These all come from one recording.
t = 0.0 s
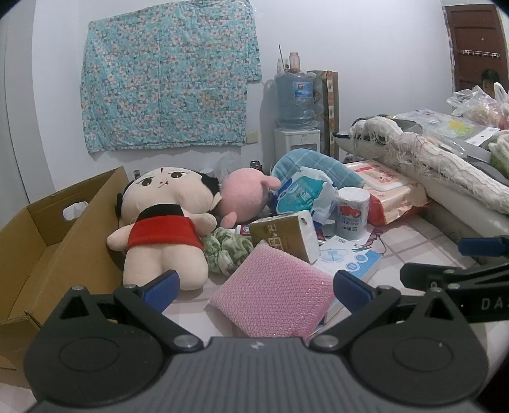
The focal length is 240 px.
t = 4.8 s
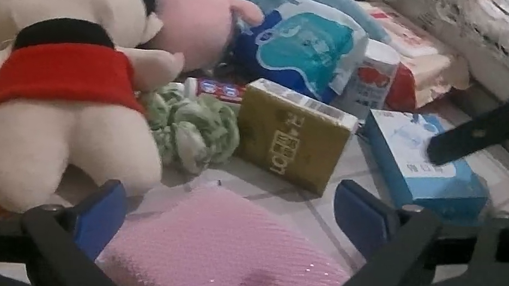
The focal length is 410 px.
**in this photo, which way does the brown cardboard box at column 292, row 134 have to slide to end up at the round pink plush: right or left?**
Left

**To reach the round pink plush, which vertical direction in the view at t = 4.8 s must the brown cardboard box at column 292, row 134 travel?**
Up

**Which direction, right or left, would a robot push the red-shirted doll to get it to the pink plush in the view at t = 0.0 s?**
Right

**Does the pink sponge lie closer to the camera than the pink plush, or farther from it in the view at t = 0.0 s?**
Closer

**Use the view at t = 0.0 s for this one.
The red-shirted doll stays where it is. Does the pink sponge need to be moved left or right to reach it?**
Left

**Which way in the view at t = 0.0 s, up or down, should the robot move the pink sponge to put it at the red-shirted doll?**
Up

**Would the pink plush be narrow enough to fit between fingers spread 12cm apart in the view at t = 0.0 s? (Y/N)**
Y

